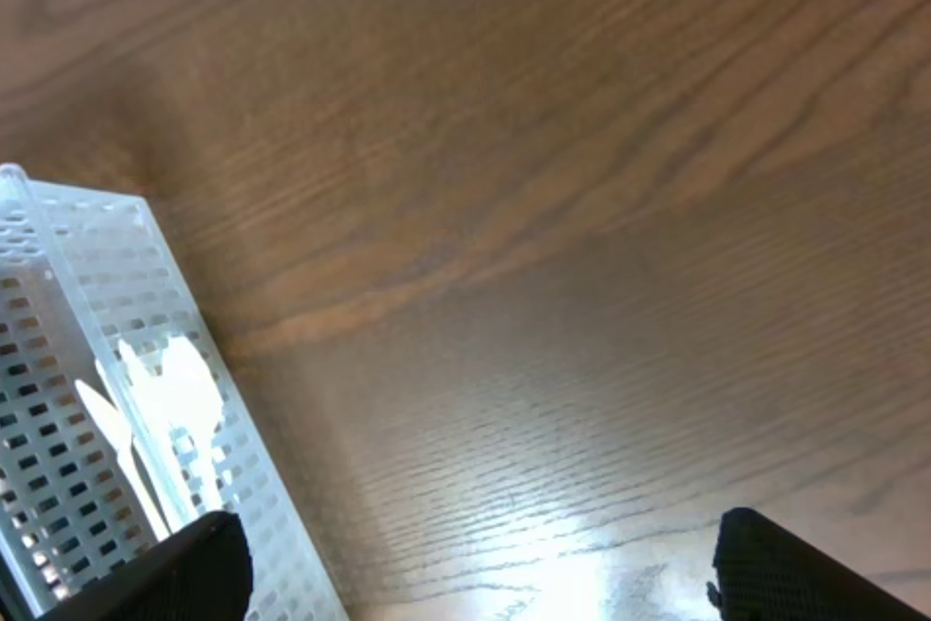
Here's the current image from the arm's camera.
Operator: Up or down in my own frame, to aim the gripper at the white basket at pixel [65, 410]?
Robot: Down
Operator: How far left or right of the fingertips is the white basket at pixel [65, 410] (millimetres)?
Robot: Left 255 millimetres
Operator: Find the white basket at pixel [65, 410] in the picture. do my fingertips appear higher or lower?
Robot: Lower
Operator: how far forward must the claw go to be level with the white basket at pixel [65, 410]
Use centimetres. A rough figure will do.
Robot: About 26 centimetres
